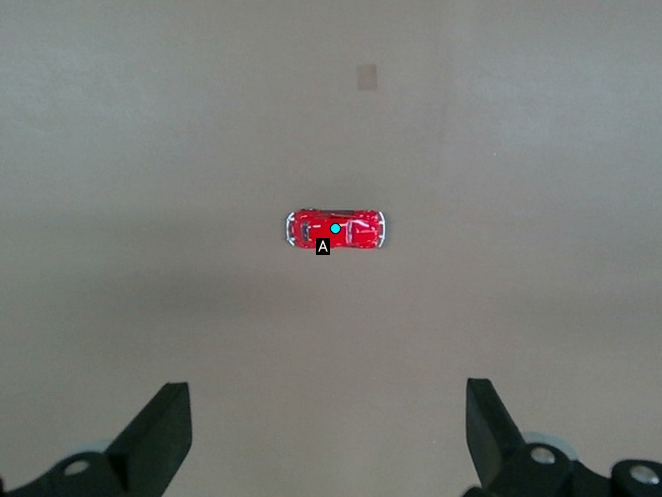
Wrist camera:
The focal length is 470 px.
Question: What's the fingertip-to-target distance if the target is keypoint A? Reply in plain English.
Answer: Distance from the claw tips to keypoint A is estimated at 382 millimeters.

